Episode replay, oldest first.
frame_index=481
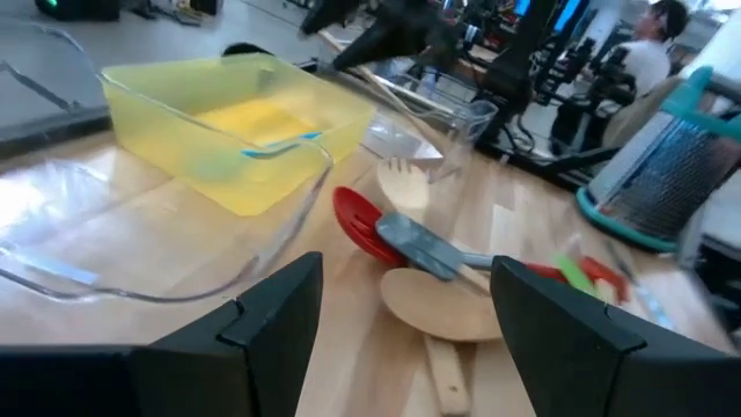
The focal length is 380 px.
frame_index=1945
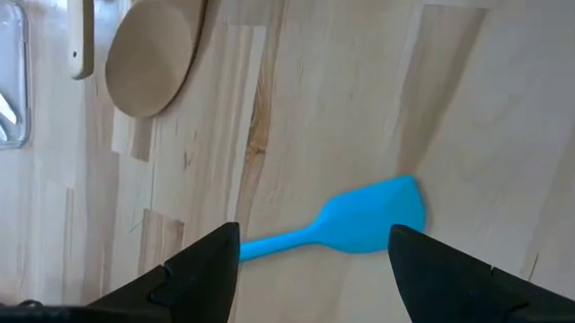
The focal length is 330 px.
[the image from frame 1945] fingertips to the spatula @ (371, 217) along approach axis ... 3 inches
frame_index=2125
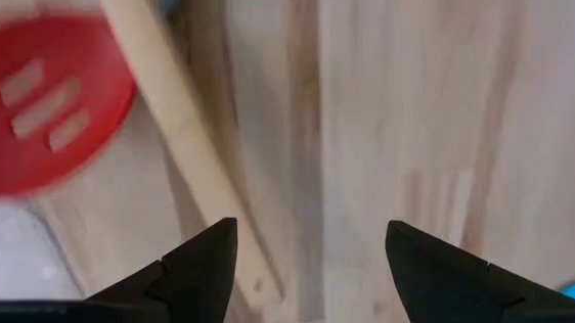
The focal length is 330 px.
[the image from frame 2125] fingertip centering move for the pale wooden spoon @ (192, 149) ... 2 inches to the left / 1 inch up
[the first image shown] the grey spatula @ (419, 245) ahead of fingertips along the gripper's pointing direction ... 9 inches
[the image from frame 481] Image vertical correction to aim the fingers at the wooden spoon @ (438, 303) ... down
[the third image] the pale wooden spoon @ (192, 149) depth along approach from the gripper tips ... 2 inches
